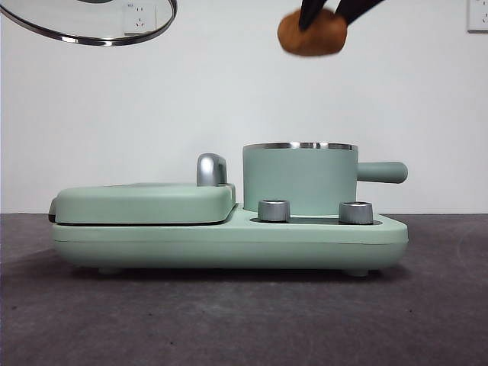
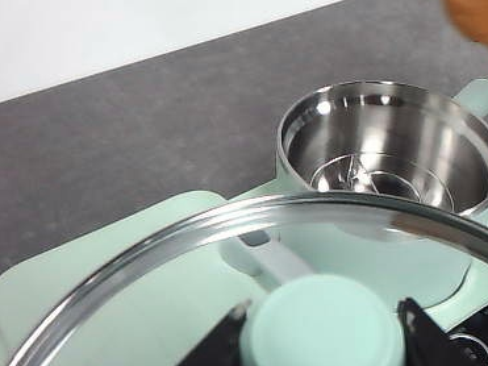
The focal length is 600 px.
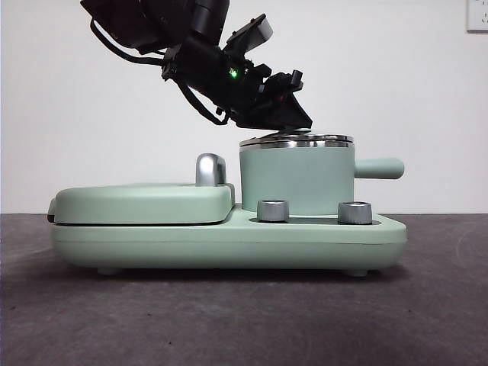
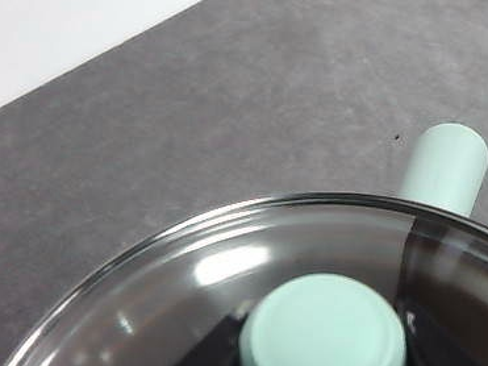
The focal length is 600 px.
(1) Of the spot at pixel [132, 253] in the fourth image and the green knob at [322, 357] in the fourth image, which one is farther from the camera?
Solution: the spot at pixel [132, 253] in the fourth image
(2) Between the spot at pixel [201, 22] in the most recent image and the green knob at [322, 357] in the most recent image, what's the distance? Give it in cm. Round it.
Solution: 55 centimetres
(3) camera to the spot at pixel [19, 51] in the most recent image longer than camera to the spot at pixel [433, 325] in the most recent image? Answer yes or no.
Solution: yes
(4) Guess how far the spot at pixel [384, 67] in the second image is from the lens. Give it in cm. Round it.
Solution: 74 centimetres
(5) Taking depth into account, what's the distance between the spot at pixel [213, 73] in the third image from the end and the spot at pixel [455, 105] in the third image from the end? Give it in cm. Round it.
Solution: 36 centimetres
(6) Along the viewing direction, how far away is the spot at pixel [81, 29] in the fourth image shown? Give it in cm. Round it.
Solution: 55 centimetres
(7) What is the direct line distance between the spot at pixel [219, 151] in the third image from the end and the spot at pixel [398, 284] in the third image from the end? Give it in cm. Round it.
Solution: 29 centimetres
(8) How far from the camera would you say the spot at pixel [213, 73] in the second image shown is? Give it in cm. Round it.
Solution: 73 centimetres
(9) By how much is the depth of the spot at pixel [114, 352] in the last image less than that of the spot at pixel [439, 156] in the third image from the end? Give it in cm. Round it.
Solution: 28 centimetres
